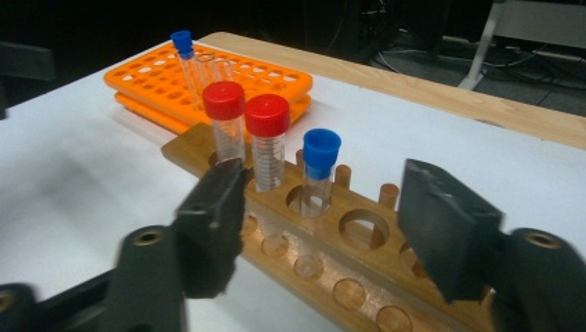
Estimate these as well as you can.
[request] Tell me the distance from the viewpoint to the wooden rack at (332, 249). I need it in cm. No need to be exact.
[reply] 13 cm
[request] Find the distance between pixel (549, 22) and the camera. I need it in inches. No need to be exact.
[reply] 49 in
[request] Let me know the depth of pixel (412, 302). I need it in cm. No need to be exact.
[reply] 12 cm
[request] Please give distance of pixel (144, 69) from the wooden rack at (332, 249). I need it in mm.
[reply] 361 mm
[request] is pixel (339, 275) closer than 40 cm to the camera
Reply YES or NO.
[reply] YES
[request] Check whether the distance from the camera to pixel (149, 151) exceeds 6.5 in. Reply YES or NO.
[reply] YES
